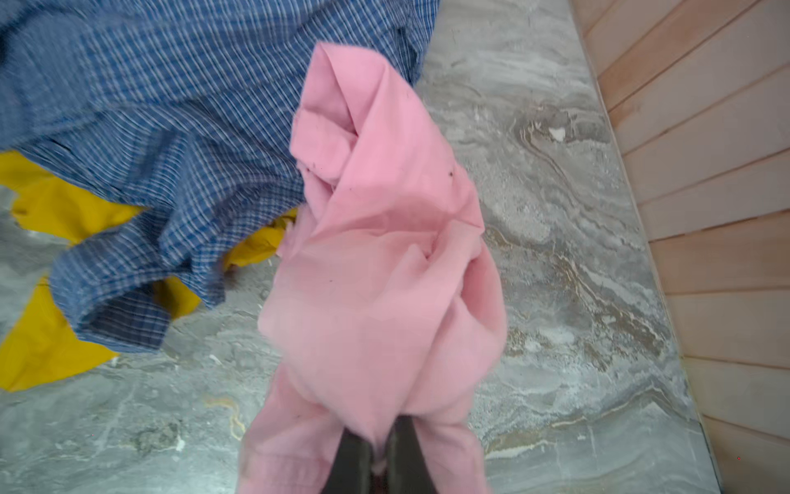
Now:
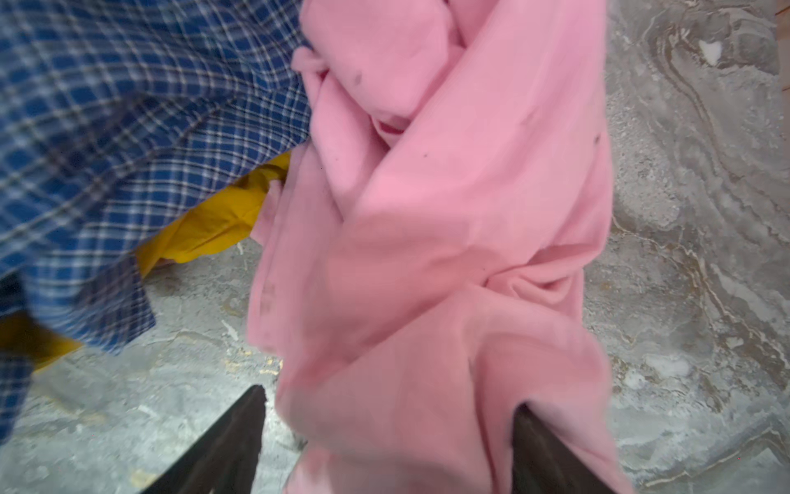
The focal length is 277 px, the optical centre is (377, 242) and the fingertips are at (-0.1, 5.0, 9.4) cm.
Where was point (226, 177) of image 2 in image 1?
[268, 218]
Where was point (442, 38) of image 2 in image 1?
[345, 145]
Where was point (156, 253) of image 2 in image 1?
[230, 259]
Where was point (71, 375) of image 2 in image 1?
[175, 335]
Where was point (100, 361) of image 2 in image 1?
[190, 327]
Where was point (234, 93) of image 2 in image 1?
[273, 182]
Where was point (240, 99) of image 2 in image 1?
[275, 184]
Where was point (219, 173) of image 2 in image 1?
[265, 216]
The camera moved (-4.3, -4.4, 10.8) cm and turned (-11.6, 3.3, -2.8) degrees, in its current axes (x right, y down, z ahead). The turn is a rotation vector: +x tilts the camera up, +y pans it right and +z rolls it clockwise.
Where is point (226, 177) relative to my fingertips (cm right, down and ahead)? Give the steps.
In image 1: (268, 218)
Lens distortion: small
Corrected for the turn = (268, 218) rotated by (11.6, -3.3, 2.8) degrees = (247, 152)
Parallax in y = 152 - 177 = -25 px
Pixels from centre = 152 - 242 = -90 px
Depth = (focal length · move down - pixels from centre · move ahead) / parallax = (277 · (-4.4) - (-90) · 10.8) / (-25) = (-1218.8 - (-972)) / (-25) = -246.8 / (-25) = 9.9 cm
Right of the camera = (x - centre x) · depth / focal length = (226 - 377) · 9.9 / 277 = -5.4 cm
Down from the camera = (y - centre y) · depth / focal length = (177 - 242) · 9.9 / 277 = -2.3 cm
From the fingertips = (right, down, depth) - fingertips = (-5.4, -2.3, 9.9) - (-0.1, 5.0, 9.4) = (-5.3, -7.3, 0.5) cm
If I closed now, would that point be between the fingertips? no
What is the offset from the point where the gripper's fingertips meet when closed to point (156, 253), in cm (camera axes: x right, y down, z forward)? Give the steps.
In image 1: (230, 259)
Lens distortion: small
Corrected for the turn = (230, 259) rotated by (11.6, -3.3, 2.8) degrees = (208, 194)
Parallax in y = 194 - 253 = -59 px
Pixels from centre = 194 - 242 = -48 px
Depth = (focal length · move down - pixels from centre · move ahead) / parallax = (277 · (-4.4) - (-48) · 10.8) / (-59) = (-1218.8 - (-518.4)) / (-59) = -700.4 / (-59) = 11.9 cm
Right of the camera = (x - centre x) · depth / focal length = (156 - 377) · 11.9 / 277 = -9.5 cm
Down from the camera = (y - centre y) · depth / focal length = (253 - 242) · 11.9 / 277 = 0.5 cm
From the fingertips = (right, down, depth) - fingertips = (-9.5, 0.5, 11.9) - (-0.1, 5.0, 9.4) = (-9.4, -4.5, 2.5) cm
If I closed now, would that point be between the fingertips? no
